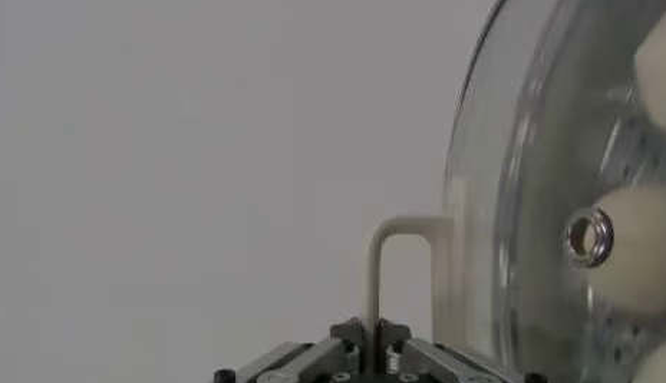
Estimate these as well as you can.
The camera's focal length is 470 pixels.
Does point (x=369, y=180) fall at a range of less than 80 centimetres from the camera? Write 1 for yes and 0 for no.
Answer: 1
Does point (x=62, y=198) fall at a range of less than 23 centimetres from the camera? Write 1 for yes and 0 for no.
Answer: 0
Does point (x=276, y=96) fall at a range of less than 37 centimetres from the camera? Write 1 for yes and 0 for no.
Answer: 0
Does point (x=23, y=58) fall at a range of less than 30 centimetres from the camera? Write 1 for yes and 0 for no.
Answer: 0
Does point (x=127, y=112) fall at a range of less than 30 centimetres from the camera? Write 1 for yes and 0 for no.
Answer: 0
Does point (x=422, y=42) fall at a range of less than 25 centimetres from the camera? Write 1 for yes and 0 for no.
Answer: 0
